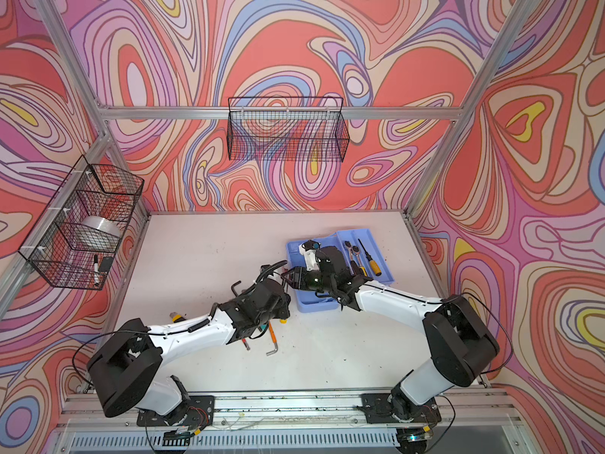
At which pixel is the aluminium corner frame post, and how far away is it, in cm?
(520, 14), 72.1 cm
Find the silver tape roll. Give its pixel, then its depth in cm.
(100, 222), 75.4 cm
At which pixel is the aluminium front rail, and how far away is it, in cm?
(501, 404), 77.4 cm
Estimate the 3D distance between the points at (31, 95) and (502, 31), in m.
1.240
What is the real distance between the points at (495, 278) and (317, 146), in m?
0.706
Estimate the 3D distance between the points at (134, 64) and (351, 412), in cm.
117.6
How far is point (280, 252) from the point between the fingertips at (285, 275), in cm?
22.4
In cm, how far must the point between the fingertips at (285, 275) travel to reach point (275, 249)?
23.5
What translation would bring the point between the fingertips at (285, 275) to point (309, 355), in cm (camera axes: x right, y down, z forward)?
7.0, 23.9, -3.4
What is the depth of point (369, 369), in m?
0.827
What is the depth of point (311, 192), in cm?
120.7
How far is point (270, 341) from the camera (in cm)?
87.5
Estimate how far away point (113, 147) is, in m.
0.984
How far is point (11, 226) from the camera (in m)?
0.602
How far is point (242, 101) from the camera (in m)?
0.917
